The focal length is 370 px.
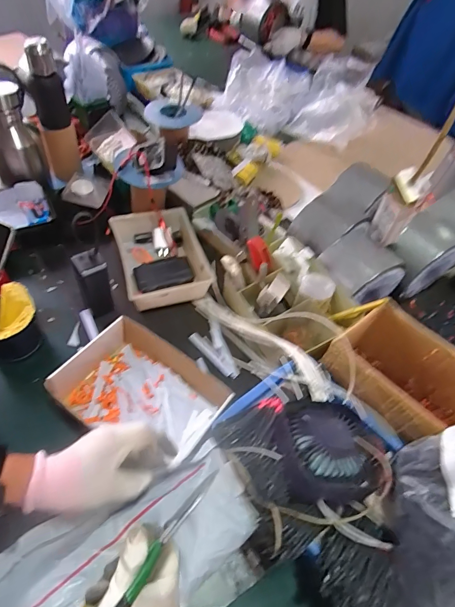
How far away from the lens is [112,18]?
1.282m

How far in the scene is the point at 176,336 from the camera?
724 mm

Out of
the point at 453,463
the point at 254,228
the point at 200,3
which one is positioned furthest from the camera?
the point at 200,3

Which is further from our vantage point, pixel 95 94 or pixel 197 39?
pixel 197 39

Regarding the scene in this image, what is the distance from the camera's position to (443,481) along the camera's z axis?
40.9 cm

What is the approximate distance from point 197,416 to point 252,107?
100.5 centimetres

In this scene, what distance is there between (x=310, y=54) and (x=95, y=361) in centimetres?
163.7

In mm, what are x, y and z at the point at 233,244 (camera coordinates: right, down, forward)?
(8, -131, 856)

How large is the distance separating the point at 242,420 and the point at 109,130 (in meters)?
0.816

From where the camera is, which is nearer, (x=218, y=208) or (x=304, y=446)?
(x=304, y=446)

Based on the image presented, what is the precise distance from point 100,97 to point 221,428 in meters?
0.982

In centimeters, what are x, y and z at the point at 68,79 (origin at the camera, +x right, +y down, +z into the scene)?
(-44.5, -61.5, 100.5)

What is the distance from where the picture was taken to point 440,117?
2336mm

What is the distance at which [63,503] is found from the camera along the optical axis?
34.3cm

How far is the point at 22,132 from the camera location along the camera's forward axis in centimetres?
79.1

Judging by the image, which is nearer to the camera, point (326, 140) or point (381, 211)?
point (381, 211)

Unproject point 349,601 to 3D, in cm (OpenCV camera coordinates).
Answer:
(12.7, 31.9, 39.2)

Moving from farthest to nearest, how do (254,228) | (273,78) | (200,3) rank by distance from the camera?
(200,3) > (273,78) > (254,228)

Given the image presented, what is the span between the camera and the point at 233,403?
1.833 feet

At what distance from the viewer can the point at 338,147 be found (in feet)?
3.993

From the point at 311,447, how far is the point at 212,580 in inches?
9.11

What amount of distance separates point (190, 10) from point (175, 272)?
6.384 ft

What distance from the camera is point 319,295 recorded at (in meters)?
0.631
